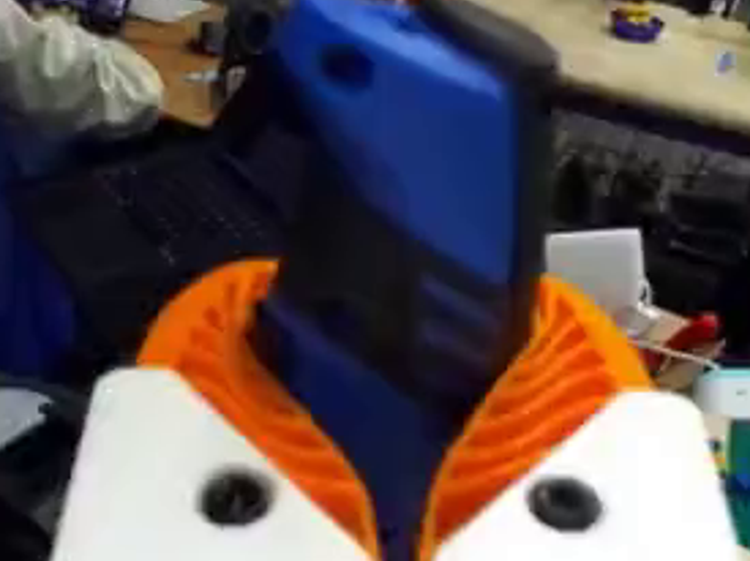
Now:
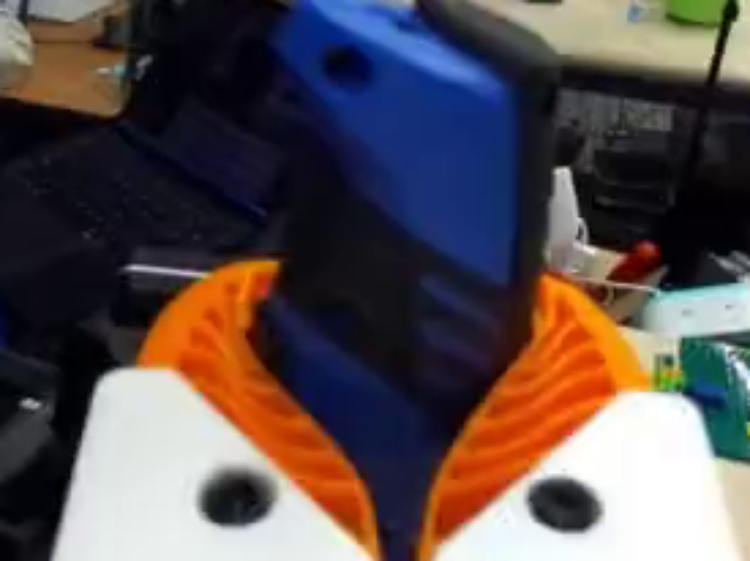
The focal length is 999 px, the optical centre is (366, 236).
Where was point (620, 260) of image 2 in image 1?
[681, 326]
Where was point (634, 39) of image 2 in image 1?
[723, 88]
